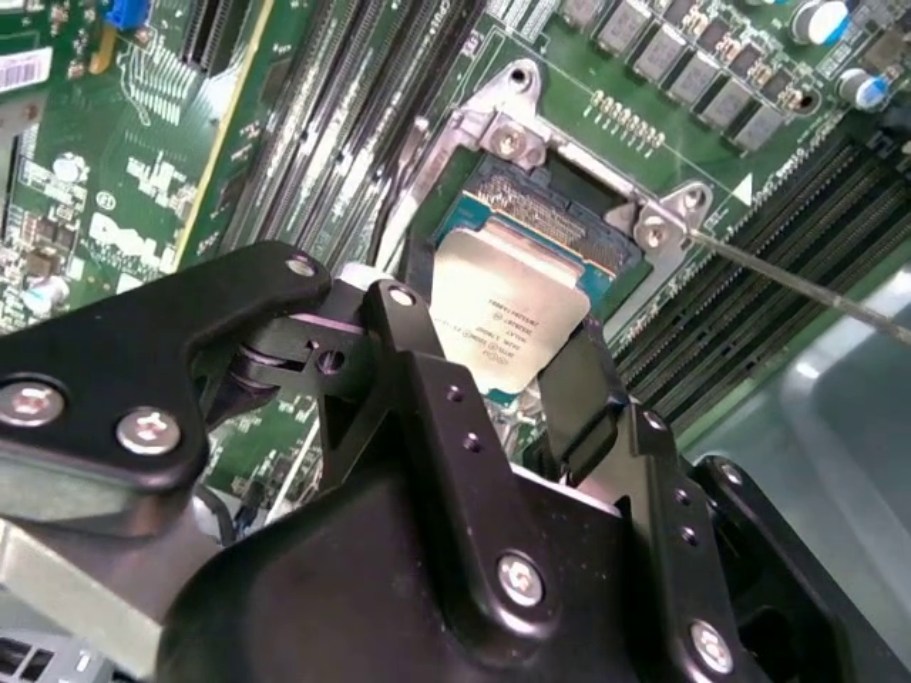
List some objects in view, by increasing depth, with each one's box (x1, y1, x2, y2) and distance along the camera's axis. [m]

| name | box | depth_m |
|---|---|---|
| metal server chassis | [0, 243, 911, 683] | 0.066 |
| green expansion card | [0, 0, 908, 505] | 0.149 |

